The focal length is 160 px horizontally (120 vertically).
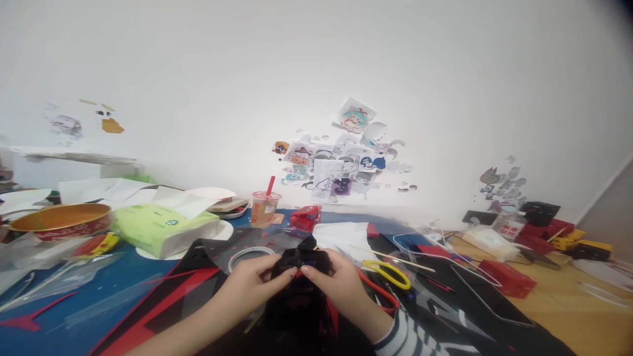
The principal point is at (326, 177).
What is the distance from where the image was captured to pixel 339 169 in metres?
0.650

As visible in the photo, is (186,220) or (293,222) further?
(293,222)

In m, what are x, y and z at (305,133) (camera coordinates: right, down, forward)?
(-0.080, -0.224, 0.604)

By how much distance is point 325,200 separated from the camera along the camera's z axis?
69.4cm

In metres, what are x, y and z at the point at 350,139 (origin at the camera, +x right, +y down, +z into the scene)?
(0.099, -0.200, 0.625)

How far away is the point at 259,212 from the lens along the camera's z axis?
1.538 ft

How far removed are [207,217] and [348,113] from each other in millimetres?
612

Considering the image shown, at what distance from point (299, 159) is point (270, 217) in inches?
11.90

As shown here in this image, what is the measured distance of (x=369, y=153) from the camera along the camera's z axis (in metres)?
0.648

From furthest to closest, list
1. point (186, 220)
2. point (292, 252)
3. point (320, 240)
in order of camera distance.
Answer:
point (320, 240) → point (186, 220) → point (292, 252)

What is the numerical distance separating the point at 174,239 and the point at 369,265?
0.420 meters

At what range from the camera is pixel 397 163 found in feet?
2.231

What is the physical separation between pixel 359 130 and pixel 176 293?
2.351ft

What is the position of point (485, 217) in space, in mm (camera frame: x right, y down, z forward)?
(872, 293, 862)

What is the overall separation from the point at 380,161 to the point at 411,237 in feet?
1.295

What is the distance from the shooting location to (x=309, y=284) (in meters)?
0.234

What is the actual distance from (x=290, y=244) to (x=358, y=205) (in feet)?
1.324

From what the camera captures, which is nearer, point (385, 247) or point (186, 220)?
point (186, 220)

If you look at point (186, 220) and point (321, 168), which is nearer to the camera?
point (186, 220)

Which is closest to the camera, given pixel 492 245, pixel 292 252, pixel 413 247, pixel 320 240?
pixel 292 252

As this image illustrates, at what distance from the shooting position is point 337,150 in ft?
2.064

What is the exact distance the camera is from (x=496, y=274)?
0.442 meters

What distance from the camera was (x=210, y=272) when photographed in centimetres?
29.8
